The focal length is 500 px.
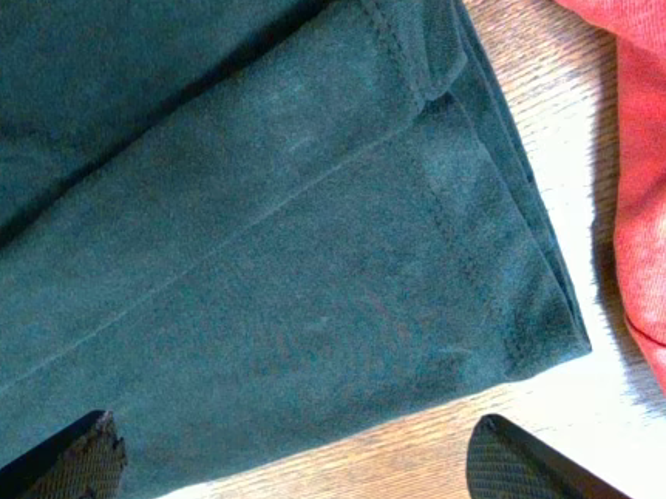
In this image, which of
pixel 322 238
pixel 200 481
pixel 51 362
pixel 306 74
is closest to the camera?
pixel 306 74

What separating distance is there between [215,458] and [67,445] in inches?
6.21

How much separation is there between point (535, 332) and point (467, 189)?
0.186ft

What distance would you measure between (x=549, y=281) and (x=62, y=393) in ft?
0.656

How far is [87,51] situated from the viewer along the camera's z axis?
0.527 ft

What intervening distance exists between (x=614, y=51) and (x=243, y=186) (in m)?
0.121

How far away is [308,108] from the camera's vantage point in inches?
6.35

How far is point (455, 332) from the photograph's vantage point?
0.614 feet

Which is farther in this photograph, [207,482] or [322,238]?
[207,482]

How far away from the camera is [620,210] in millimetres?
165

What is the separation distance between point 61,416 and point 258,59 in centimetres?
17.6

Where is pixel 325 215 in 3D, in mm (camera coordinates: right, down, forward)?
(-3, -12, 176)

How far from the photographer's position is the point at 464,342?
0.188m

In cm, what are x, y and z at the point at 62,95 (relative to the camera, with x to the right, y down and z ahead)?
(-9.3, -5.3, 16.6)

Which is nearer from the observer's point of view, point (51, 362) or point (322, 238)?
point (322, 238)

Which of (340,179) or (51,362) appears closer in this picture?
(340,179)

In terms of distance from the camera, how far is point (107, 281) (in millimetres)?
188

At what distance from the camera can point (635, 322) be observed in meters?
0.170

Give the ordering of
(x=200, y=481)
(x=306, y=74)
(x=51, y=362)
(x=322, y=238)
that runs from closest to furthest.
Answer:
(x=306, y=74) → (x=322, y=238) → (x=51, y=362) → (x=200, y=481)

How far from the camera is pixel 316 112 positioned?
0.162 m

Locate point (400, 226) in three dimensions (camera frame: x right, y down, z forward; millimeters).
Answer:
(23, -8, 175)

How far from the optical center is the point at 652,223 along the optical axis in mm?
155

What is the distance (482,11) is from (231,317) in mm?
134
